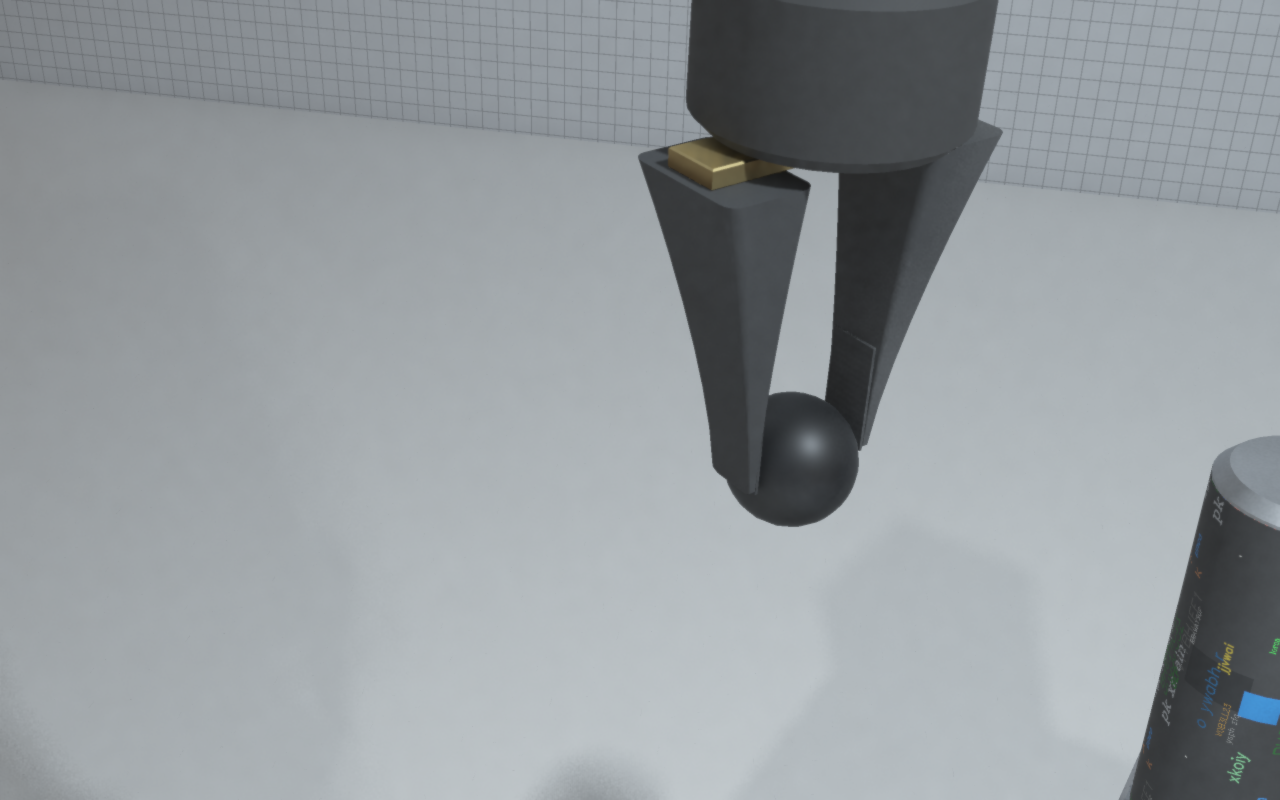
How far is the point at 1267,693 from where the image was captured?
409 mm

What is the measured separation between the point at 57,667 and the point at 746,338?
174.6 cm

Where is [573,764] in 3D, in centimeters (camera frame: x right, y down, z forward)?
(-8.2, 44.7, 176.6)

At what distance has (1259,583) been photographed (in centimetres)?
39.7

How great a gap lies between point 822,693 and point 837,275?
1.52 m

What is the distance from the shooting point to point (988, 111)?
3.54 meters

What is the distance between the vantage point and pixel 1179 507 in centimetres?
231.4

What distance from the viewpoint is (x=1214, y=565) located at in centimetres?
40.8

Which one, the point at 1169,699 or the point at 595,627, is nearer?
the point at 1169,699

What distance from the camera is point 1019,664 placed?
195.6 cm

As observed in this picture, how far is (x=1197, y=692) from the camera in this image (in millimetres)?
424

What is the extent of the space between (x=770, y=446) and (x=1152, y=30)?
10.720 ft

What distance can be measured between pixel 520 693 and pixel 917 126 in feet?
5.25

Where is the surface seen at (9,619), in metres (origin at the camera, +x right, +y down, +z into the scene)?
(-0.871, 0.303, 1.989)

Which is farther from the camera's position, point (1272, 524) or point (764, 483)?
point (764, 483)

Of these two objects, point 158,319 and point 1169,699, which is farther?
point 158,319

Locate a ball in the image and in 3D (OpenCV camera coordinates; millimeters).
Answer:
(802, 462), at (49, 19, 434)

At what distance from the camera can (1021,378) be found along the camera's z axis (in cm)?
269.5
